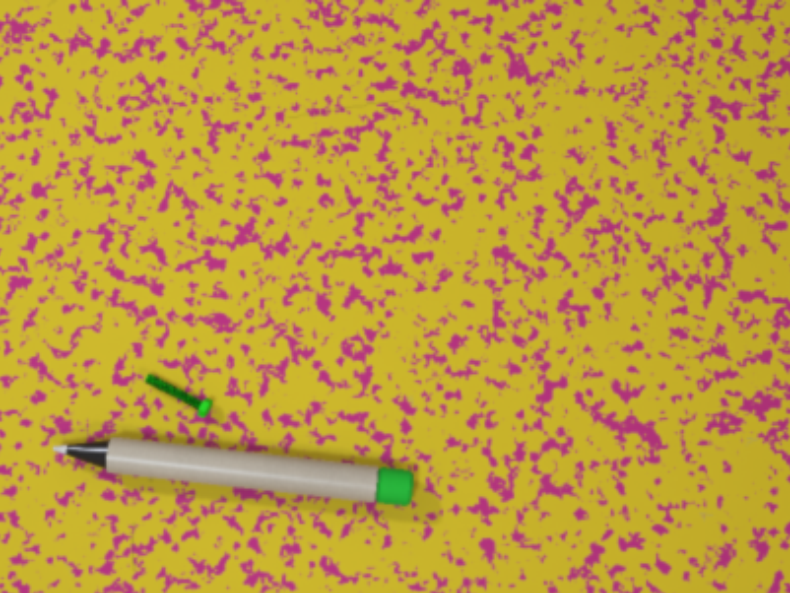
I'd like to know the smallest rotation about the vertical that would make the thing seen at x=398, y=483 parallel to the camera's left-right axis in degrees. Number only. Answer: 5
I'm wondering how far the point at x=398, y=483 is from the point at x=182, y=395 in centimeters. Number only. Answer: 6
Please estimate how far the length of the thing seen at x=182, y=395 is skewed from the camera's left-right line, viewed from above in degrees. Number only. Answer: 26
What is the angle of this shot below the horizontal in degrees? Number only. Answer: 73
